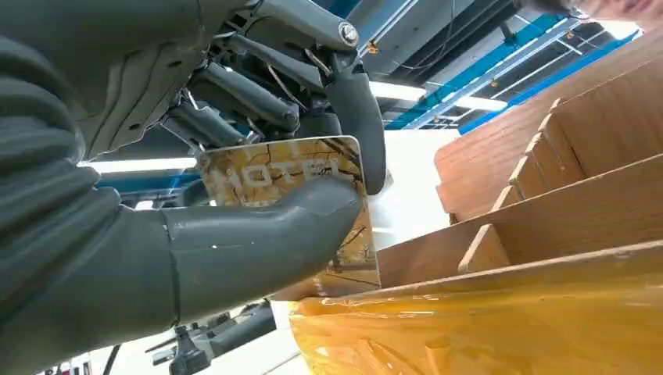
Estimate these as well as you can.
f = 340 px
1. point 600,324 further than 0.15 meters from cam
no
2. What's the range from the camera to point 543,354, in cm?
Looks like 7.0 centimeters.
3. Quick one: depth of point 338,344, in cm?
Close to 12.8 centimeters.
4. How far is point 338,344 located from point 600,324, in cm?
I get 8.9 centimeters.
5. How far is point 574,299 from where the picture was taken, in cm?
Roughly 6.4 centimeters from the viewpoint.
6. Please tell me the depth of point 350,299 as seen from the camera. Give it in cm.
Point 350,299 sits about 12.1 centimeters away.
